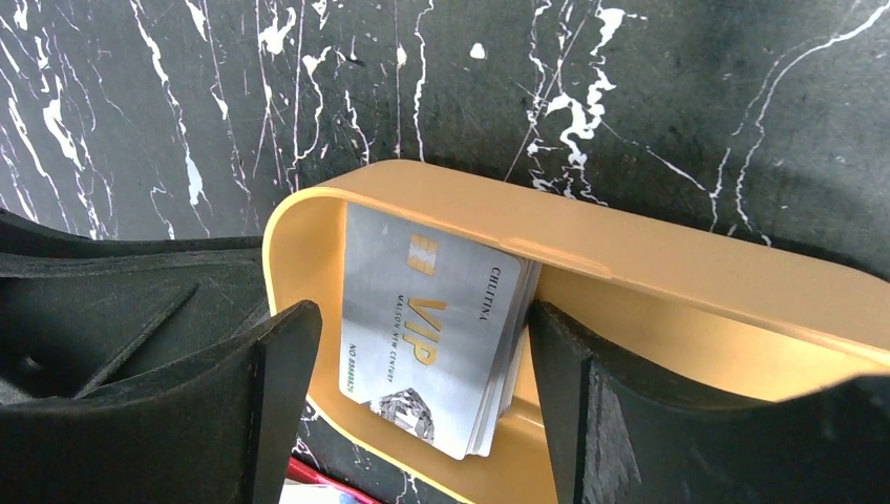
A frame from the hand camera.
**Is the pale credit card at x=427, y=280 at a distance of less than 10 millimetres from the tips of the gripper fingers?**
no

